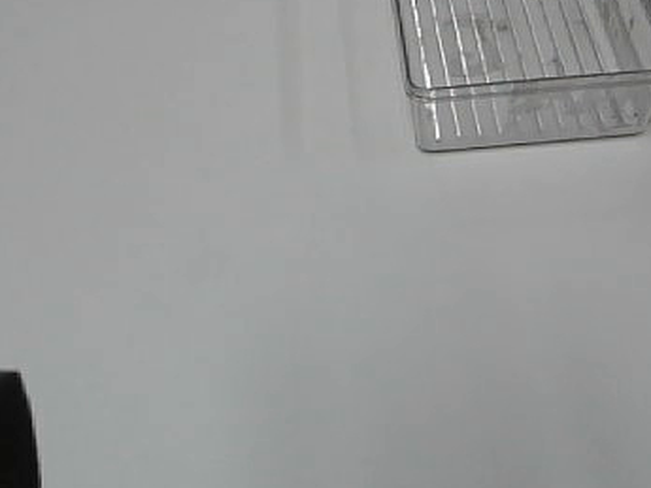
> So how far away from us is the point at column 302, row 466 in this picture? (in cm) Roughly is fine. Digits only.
38
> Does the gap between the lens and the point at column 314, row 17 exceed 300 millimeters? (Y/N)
Y
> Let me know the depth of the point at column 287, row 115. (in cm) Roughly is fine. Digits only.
50
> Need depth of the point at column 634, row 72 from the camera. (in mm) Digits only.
439
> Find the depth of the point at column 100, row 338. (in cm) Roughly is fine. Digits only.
42
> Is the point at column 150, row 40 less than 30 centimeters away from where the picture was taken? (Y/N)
N
